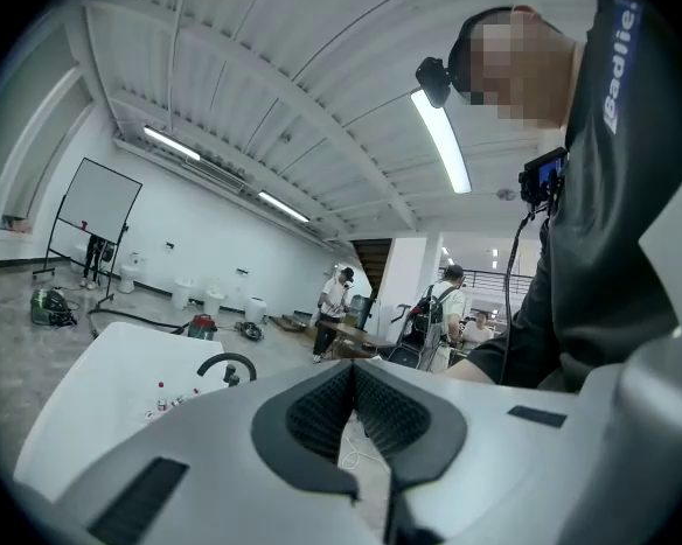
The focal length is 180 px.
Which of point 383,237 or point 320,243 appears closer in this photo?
point 383,237

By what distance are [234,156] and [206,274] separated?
9.112 feet

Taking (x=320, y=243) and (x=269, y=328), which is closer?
(x=269, y=328)

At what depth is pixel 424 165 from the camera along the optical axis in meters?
1.891

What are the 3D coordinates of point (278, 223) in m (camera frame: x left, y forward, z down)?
(1.716, 4.622, -1.344)

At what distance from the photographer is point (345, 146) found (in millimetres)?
1805

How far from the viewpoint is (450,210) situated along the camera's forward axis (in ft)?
8.337

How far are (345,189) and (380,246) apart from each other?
1.827 m

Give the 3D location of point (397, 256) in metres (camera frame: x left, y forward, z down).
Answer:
(-1.221, 3.668, -0.357)

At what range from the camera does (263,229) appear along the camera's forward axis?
15.131 ft

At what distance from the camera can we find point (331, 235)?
495.3cm

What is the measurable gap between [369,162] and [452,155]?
1110 millimetres

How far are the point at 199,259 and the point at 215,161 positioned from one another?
7.367 ft

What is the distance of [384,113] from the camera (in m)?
1.405

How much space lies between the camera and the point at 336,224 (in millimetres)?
4240

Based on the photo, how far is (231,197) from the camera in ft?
12.015

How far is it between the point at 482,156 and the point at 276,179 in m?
3.300

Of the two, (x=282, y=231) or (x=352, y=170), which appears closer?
(x=352, y=170)

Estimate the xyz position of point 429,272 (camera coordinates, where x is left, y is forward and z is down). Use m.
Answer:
(-1.493, 2.773, -0.003)

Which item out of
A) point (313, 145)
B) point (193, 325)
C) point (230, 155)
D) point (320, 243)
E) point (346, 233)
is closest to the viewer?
point (193, 325)

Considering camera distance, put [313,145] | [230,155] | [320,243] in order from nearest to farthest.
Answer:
[313,145]
[230,155]
[320,243]

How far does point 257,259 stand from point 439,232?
4.408 m

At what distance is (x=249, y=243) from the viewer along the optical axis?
14.411 feet
